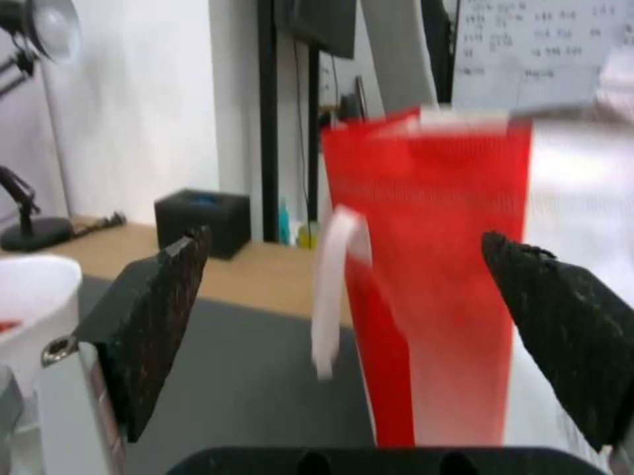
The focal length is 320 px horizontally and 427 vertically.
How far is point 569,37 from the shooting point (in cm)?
221.8

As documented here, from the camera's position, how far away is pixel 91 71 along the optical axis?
868 millimetres

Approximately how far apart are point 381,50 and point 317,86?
1.911 ft

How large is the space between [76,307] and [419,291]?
0.487m

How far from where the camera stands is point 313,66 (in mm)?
1366

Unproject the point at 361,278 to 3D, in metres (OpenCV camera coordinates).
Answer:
(0.029, 0.021, 0.220)

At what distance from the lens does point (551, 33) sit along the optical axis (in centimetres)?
223.1

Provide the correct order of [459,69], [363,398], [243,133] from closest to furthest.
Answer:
1. [363,398]
2. [243,133]
3. [459,69]

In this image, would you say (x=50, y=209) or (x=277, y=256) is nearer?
(x=277, y=256)

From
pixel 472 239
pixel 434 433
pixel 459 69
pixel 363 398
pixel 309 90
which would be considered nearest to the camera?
pixel 472 239

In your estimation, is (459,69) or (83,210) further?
(459,69)

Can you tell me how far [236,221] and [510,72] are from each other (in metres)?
2.413

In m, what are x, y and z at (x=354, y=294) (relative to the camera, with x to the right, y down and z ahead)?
(0.026, 0.031, 0.233)

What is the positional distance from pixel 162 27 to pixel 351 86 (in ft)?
7.339

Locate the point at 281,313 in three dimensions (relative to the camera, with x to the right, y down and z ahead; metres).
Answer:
(-0.069, 0.106, 0.596)

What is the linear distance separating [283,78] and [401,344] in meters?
1.064

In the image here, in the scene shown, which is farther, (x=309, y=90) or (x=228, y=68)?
(x=309, y=90)

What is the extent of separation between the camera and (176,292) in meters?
0.099

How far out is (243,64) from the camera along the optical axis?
919 millimetres

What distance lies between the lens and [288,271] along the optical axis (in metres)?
0.733

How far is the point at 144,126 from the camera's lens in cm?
87.3

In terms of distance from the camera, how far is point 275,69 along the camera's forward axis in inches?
35.53

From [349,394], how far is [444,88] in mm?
1687
